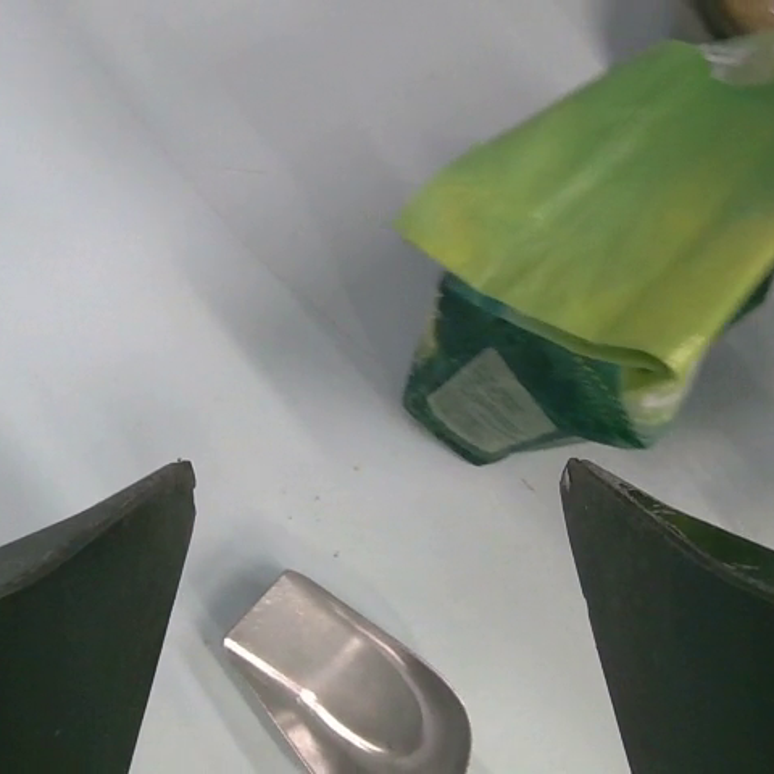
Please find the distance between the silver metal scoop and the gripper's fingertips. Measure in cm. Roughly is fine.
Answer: 25
